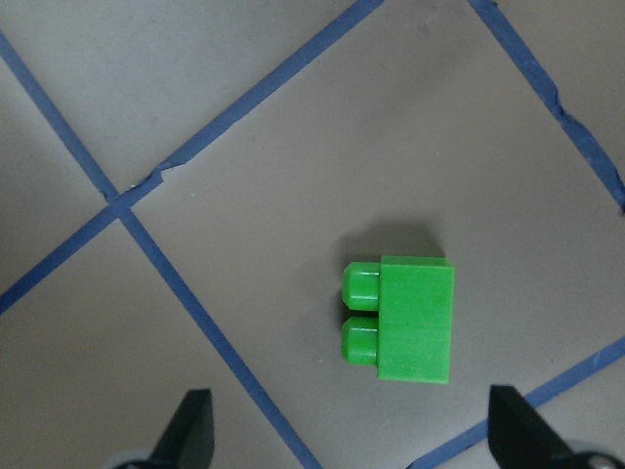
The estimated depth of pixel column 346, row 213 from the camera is 0.266 m.
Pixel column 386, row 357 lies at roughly 0.239 m from the camera.
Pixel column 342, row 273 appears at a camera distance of 0.270 m.
